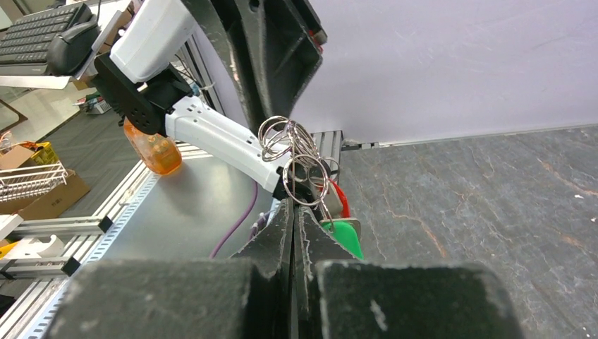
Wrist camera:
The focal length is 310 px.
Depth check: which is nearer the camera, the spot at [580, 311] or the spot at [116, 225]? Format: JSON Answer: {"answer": "spot at [580, 311]"}
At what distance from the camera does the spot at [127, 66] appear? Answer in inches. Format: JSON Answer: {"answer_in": 16.0}
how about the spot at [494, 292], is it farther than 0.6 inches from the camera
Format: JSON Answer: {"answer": true}
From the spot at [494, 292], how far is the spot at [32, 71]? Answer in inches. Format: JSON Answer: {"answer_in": 26.5}
